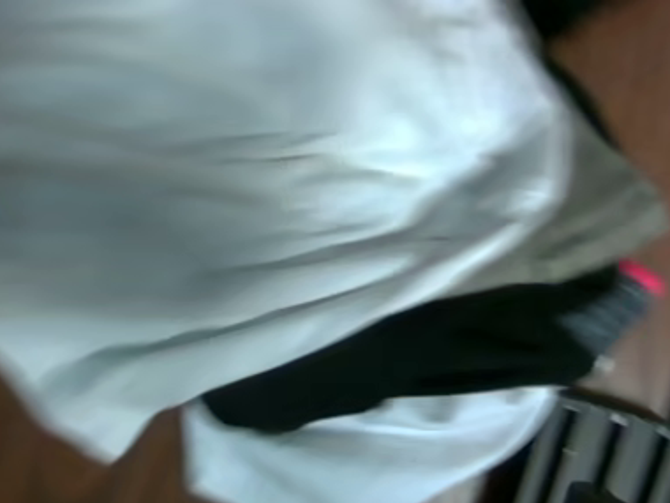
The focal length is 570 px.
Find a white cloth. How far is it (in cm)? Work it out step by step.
Position in the image: (328, 479)
Edges: (190, 480), (491, 467)
Apparent size = sqrt((491 - 190)**2 + (480 - 467)**2) = 301 px
Real size ~ 13.0 cm
Depth = focal length * real size / apparent size = 570 * 13.0 / 301 = 24.6 cm
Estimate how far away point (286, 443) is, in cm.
23.7
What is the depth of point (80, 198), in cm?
20.5
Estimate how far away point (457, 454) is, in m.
0.234
